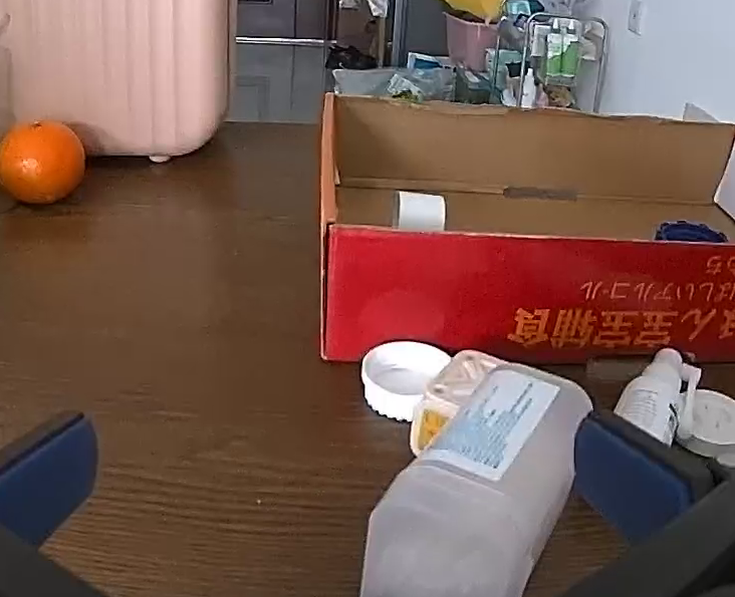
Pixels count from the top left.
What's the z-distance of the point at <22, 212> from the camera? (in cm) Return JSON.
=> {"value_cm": 47.6}
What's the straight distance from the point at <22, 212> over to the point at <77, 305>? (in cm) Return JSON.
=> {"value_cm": 14.1}
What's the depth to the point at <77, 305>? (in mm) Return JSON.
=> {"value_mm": 380}
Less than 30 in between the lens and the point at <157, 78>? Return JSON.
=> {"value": true}
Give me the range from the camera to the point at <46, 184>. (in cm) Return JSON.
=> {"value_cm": 46.9}
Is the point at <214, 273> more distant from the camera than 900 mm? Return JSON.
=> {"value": false}
